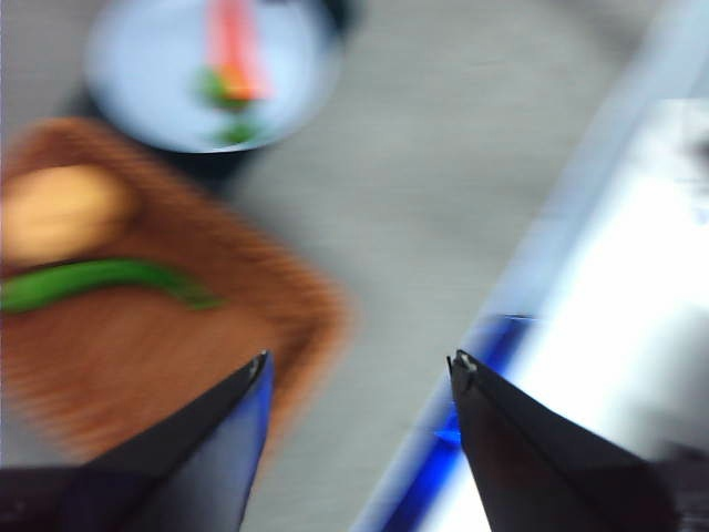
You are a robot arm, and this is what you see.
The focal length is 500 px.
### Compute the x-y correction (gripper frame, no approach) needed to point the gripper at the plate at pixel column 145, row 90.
199 mm to the left, 61 mm up

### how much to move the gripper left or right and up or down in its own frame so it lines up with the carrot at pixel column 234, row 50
123 mm to the left, 96 mm up

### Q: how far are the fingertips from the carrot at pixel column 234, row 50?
approximately 439 mm

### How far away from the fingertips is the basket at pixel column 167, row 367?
approximately 310 mm

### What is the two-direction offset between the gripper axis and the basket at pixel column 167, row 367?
153 mm to the left, 142 mm down

